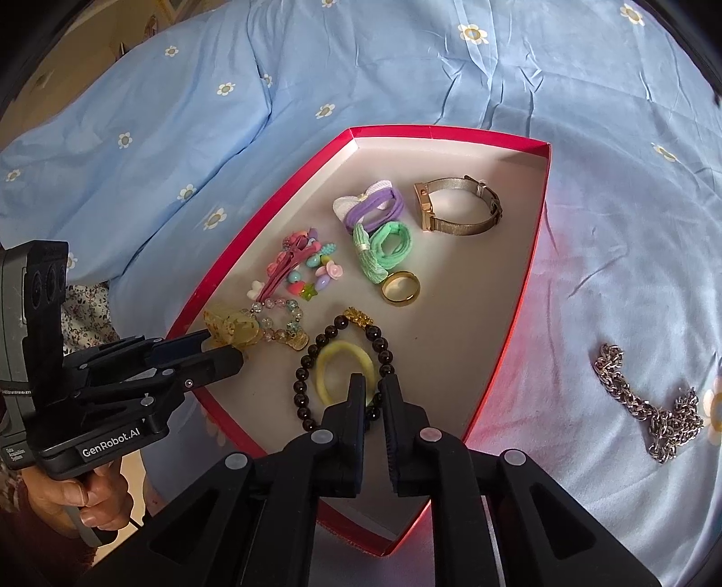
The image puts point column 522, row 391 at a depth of 11.0 cm.
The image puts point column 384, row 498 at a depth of 10.4 cm.
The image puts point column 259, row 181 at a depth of 37.7 cm.
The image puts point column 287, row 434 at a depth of 13.6 cm.
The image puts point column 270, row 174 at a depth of 37.7 cm.
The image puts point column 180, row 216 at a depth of 45.8 cm.
